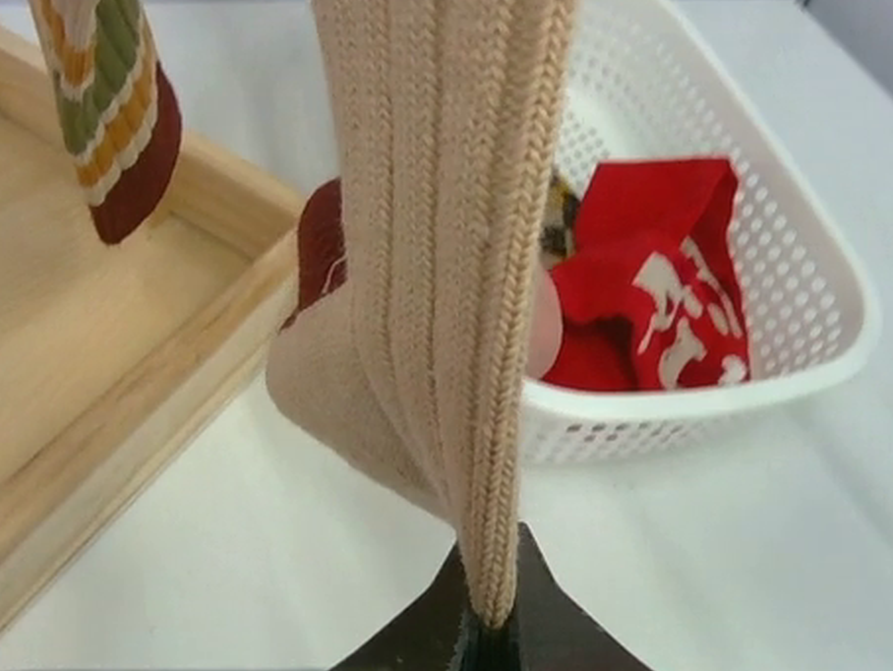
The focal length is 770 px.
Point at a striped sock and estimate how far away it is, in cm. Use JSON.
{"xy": [107, 89], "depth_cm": 24.5}
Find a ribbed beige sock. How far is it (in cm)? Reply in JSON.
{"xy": [451, 207], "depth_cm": 8.1}
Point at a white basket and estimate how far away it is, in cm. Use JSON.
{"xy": [805, 266], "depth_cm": 41.5}
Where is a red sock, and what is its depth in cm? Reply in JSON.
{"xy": [667, 296], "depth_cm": 38.1}
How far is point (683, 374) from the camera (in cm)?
41.4
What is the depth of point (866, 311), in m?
0.371
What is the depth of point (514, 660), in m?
0.085
